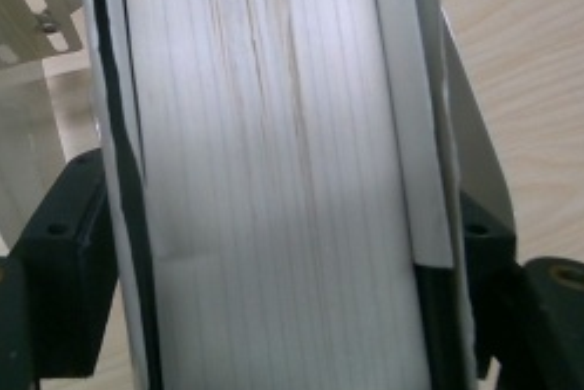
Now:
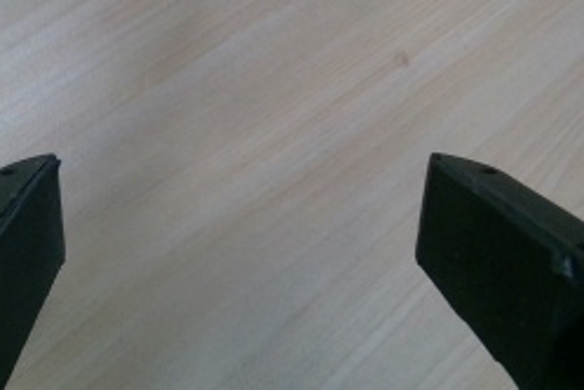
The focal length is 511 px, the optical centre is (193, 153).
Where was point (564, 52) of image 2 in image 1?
out of view
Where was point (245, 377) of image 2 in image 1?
out of view
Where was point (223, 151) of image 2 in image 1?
out of view
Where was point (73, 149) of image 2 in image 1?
out of view
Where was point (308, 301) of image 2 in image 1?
out of view
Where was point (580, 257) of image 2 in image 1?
on the gripper
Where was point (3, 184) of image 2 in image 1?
on the gripper
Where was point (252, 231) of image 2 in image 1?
out of view
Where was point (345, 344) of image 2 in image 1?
out of view
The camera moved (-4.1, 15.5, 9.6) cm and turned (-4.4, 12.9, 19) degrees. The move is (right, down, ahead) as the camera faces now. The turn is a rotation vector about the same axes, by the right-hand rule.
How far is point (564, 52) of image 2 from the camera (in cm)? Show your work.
Same point in image 1: out of view, so can't triangulate
Depth by eye ≈ 20.1 cm
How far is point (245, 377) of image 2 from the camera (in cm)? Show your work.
Same point in image 1: out of view, so can't triangulate
Depth by eye ≈ 15.0 cm
